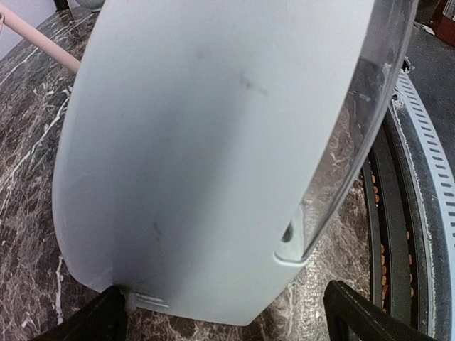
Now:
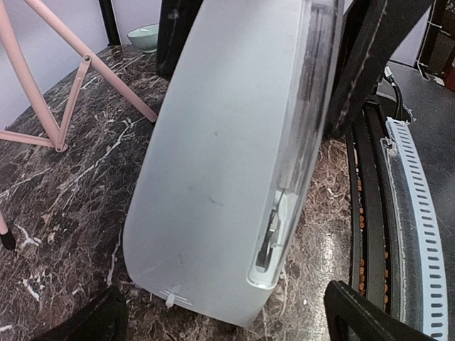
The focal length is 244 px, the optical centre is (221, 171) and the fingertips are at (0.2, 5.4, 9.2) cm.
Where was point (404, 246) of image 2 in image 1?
[428, 224]
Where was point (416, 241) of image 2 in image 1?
[440, 215]
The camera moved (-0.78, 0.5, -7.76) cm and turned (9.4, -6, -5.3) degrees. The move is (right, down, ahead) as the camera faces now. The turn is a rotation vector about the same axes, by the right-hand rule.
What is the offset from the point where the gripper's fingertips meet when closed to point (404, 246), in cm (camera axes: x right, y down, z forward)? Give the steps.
Match in image 1: (428, 224)
Lens distortion: too large to triangulate
Depth by eye ≈ 20.4 cm
Right of the camera ≈ 19.8 cm
Down from the camera ≈ 8.2 cm
Offset = (right, down, depth) - fingertips = (19.8, 8.2, 20.4) - (0.2, 5.4, 9.2) = (19.6, 2.8, 11.2) cm
Between the fingers? no
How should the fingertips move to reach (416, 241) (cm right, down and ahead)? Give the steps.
Match in image 1: (440, 215)
Lens distortion: too large to triangulate
Depth by eye ≈ 20.6 cm
Right of the camera ≈ 22.1 cm
Down from the camera ≈ 7.9 cm
Offset = (right, down, depth) - fingertips = (22.1, 7.9, 20.6) - (0.2, 5.4, 9.2) = (21.9, 2.5, 11.4) cm
Between the fingers? no
